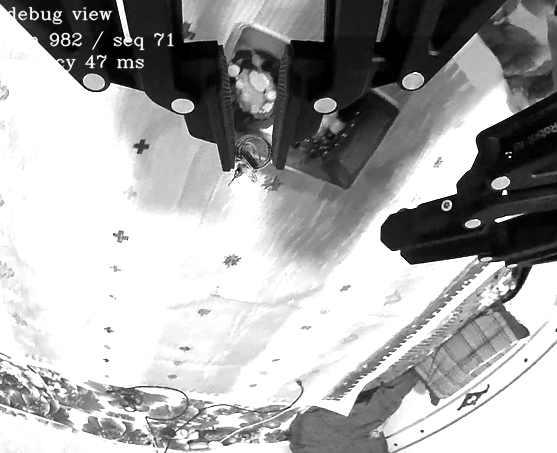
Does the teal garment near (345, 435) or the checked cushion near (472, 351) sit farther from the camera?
the teal garment
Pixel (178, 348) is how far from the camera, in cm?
approx. 46.3 centimetres
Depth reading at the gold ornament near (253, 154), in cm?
approx. 12.2 centimetres
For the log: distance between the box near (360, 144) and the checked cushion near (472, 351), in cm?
approx. 80.2 centimetres
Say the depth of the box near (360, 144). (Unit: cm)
approx. 24.6 centimetres
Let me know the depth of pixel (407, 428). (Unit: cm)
approx. 86.9 centimetres
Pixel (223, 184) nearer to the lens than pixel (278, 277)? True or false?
true
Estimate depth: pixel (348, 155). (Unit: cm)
approx. 25.8 centimetres
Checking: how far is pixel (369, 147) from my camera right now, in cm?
approx. 23.5 centimetres
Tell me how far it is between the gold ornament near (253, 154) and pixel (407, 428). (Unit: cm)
approx. 125.3 centimetres
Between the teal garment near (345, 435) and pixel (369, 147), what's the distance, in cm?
approx. 95.8 centimetres
